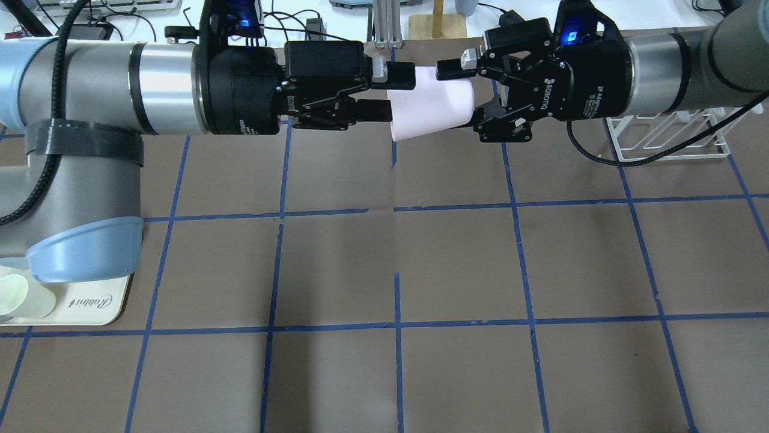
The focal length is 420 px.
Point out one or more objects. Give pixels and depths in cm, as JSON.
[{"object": "aluminium frame post", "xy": [387, 13], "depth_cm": 97.4}, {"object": "grey plastic cup", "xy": [41, 301], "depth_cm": 79.7}, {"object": "blue cup on desk", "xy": [464, 8], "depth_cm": 118.1}, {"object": "wooden mug tree stand", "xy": [436, 24], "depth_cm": 114.1}, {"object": "cream plastic cup", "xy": [14, 288], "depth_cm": 80.4}]
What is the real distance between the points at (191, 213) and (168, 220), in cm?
5.2
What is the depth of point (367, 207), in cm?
89.4
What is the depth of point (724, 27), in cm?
35.1
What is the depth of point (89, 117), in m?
0.316
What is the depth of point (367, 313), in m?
0.798
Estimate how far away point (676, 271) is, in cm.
79.7
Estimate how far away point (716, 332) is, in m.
0.748
